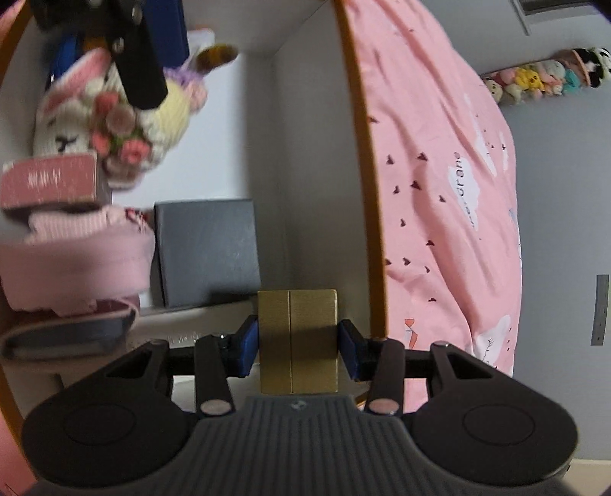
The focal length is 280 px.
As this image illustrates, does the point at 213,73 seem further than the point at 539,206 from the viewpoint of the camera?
No

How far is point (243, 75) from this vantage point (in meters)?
0.230

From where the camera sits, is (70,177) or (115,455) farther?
(70,177)

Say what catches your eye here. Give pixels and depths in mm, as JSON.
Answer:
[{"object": "grey case", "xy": [208, 251], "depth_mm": 193}, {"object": "gold carton", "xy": [298, 339], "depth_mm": 138}, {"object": "pink fabric", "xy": [76, 263], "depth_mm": 81}, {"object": "bunny", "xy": [111, 126], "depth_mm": 118}]

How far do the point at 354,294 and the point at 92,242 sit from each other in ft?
0.496

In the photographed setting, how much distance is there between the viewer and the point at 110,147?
12.9cm

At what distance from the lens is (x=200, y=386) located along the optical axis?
65 mm

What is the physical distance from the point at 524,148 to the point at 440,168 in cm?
168.3

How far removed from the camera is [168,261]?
17.7cm

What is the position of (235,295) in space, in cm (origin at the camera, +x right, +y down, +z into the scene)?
(-4.7, 2.8, 20.4)

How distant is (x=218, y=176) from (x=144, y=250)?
12.2cm

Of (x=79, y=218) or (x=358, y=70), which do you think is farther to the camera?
(x=358, y=70)

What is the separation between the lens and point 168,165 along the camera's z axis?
0.199m

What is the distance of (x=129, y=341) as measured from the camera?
0.162 m

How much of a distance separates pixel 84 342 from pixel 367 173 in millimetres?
175

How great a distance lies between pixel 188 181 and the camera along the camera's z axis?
0.684 feet

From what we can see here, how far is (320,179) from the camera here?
0.657ft

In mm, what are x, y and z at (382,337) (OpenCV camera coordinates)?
(50, 48, 165)
